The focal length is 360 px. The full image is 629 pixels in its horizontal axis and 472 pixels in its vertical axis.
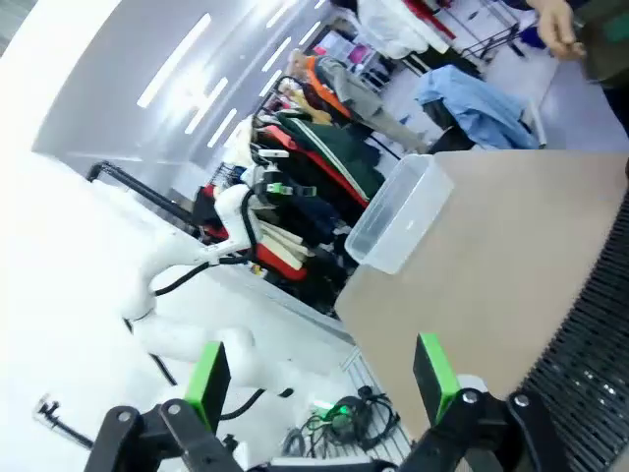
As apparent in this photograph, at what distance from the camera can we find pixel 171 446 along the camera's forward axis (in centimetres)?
8.7

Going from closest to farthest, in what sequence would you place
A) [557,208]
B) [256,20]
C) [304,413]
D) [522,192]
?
1. [557,208]
2. [522,192]
3. [304,413]
4. [256,20]

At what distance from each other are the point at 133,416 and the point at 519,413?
4.39 inches

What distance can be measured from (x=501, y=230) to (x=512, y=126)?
155.4 cm

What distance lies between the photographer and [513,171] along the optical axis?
26.36 inches

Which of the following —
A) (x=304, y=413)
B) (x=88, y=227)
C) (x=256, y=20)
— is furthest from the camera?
(x=256, y=20)

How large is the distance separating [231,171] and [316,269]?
0.84 metres

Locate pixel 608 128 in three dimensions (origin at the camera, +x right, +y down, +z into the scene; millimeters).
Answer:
(1630, -642, 1405)

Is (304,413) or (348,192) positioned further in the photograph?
(348,192)

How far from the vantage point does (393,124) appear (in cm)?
330.8

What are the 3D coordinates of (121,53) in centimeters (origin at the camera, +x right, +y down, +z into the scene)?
(-136.3, -133.8, 198.1)

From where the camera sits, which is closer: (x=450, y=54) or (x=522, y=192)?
(x=522, y=192)

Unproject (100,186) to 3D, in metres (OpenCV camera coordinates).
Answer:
(-1.402, -0.377, 2.010)

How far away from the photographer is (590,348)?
32.2cm

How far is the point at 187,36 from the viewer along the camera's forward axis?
2781 millimetres

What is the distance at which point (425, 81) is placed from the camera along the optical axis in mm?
2061

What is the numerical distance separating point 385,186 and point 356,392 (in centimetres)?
61.0

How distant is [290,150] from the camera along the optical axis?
6.422 feet

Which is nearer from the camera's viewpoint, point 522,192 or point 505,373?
point 505,373

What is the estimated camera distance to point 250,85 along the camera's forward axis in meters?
6.47

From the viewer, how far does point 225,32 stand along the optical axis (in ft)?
11.96

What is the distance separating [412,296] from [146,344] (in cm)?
68.8

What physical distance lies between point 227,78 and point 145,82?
2.75m
